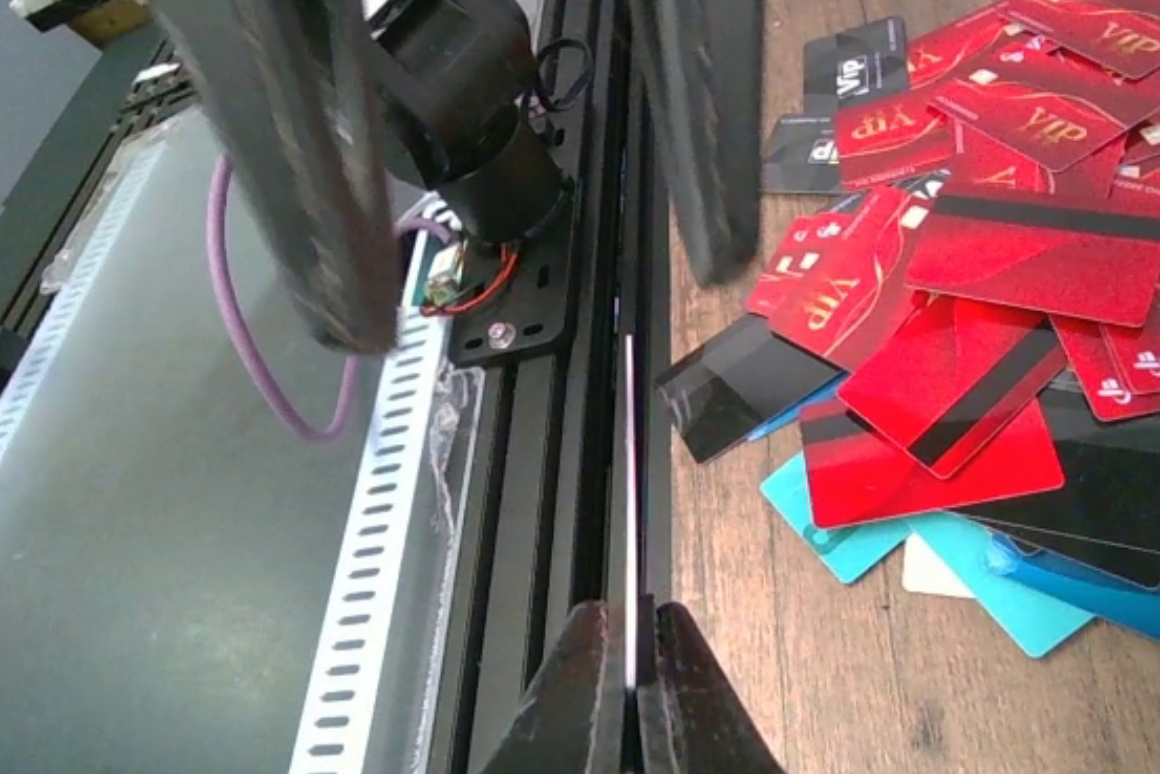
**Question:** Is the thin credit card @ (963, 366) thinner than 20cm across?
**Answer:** yes

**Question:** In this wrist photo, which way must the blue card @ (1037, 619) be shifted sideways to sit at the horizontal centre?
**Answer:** left

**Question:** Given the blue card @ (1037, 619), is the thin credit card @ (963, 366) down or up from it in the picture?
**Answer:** up

